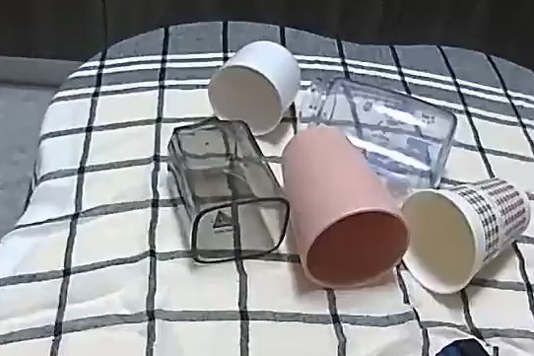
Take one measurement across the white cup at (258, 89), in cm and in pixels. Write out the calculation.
Real size: about 6.7 cm
Edges: (228, 59), (286, 117)
Apparent size = sqrt((286 - 228)^2 + (117 - 59)^2) = 82 px
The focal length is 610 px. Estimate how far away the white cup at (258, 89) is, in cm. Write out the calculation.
Distance = focal length * real size / apparent size = 610 * 6.7 / 82 = 49.8 cm
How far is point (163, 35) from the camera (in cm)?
64.4
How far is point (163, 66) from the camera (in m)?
0.600
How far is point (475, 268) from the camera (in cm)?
36.4
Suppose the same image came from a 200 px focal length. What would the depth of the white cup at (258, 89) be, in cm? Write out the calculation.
Distance = focal length * real size / apparent size = 200 * 6.7 / 82 = 16.3 cm
